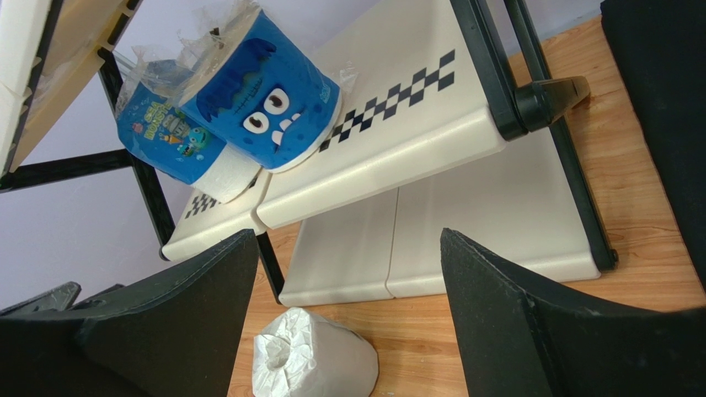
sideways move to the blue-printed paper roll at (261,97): Left by 0.068m
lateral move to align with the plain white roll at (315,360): Left by 0.033m
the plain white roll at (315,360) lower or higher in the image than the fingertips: Lower
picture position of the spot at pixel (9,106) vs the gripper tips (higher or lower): Higher
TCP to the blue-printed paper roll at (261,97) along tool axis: 0.156m
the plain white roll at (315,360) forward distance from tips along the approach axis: 0.020m
